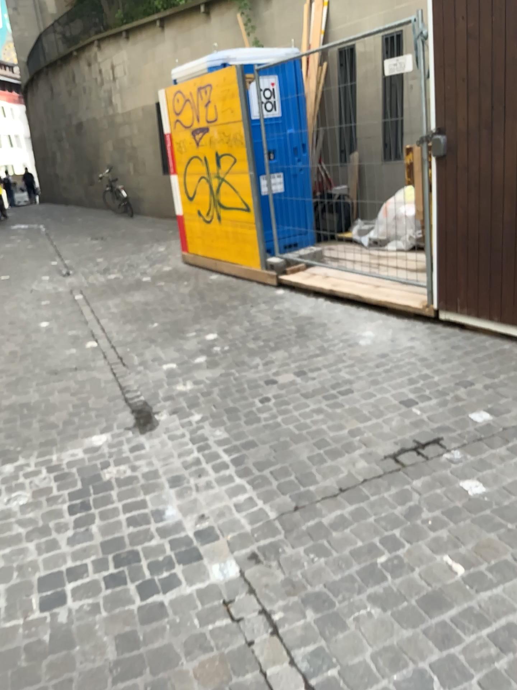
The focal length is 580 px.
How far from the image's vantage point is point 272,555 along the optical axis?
7.17 feet

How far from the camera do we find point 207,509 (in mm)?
2494

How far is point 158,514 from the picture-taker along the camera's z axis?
2.49 m

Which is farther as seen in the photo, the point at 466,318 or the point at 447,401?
the point at 466,318

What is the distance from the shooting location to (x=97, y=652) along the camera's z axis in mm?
1824

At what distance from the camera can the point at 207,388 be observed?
12.1 feet

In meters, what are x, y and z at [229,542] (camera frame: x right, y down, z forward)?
(-0.11, 0.81, 2.28)

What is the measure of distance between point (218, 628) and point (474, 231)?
2.95 m

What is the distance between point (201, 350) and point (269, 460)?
168 cm

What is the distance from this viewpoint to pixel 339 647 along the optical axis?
1772 millimetres

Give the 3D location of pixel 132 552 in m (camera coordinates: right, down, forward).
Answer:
(-0.49, 0.84, 2.27)

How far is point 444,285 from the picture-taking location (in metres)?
4.16

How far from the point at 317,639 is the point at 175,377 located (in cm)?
235

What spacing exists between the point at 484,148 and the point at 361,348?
1.48m

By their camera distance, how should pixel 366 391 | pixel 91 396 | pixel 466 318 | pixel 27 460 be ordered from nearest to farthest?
1. pixel 27 460
2. pixel 366 391
3. pixel 91 396
4. pixel 466 318

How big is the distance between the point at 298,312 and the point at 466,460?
2512mm

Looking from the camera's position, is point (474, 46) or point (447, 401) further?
point (474, 46)

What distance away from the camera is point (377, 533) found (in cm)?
222

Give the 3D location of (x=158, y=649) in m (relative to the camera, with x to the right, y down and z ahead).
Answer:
(-0.31, 0.98, 1.82)

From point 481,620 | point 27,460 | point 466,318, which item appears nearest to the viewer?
point 481,620

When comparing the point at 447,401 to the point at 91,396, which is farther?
the point at 91,396

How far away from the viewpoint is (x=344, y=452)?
279cm

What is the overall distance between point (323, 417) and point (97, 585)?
1.47 meters
